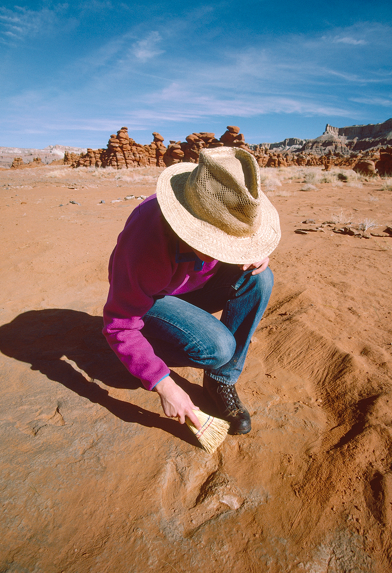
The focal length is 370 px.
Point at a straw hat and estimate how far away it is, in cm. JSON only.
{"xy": [221, 205], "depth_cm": 91.9}
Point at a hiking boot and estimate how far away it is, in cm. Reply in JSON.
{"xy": [227, 404], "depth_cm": 122.6}
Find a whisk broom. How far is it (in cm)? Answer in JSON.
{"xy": [209, 430], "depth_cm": 113.3}
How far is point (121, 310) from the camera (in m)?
1.045
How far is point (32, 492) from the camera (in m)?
0.956
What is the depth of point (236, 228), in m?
0.957
